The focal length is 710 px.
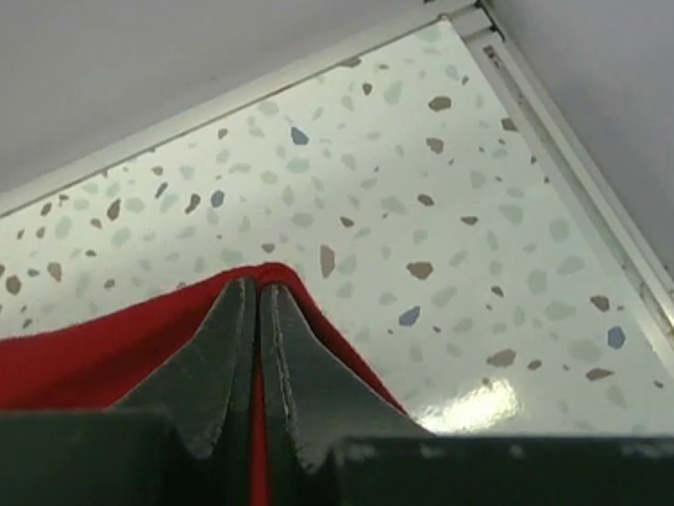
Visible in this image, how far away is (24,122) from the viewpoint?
1.906ft

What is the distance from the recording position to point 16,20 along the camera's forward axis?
0.48 meters

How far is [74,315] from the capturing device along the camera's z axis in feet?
1.91

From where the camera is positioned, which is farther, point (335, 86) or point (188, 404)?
point (335, 86)

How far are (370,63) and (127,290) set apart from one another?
0.960 ft

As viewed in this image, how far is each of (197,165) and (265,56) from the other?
0.12 m

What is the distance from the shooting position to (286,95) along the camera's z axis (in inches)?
24.77

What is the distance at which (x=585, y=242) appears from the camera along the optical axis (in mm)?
555

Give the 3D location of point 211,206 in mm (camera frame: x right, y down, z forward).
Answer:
(-109, -40, 601)

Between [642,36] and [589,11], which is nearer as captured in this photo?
[642,36]

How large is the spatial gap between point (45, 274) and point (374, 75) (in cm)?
34.0

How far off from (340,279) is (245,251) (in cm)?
8.3

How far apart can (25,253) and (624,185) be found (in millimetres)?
508

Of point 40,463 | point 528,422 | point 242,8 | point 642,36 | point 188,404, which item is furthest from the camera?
point 242,8

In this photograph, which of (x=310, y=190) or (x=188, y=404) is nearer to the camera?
(x=188, y=404)

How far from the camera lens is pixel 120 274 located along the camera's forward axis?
0.59m

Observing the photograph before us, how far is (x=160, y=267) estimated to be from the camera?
0.59 m

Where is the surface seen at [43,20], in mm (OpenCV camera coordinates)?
(-217, -172, 493)

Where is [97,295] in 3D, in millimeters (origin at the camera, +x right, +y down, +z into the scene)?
(-205, 37, 586)

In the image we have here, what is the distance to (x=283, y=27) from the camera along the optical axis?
612 mm

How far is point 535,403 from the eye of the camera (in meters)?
0.52

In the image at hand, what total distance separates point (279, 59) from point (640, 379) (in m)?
0.40

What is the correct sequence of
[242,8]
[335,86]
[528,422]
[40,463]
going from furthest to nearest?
[335,86]
[242,8]
[528,422]
[40,463]
